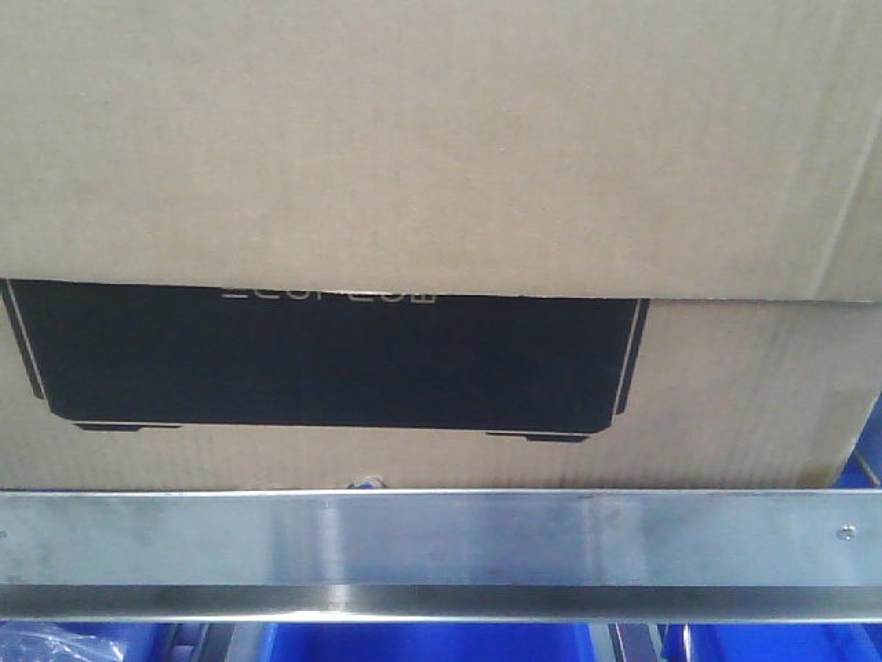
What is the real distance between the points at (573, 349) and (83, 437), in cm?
21.9
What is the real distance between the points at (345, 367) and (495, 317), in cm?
6.6
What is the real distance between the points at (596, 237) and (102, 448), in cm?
23.3
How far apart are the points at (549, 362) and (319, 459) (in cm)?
11.4
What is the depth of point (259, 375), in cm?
28.5
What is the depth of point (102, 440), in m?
0.303
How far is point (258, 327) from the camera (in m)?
0.273
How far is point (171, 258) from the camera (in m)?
0.242
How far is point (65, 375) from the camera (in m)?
0.284
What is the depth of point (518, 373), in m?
0.286
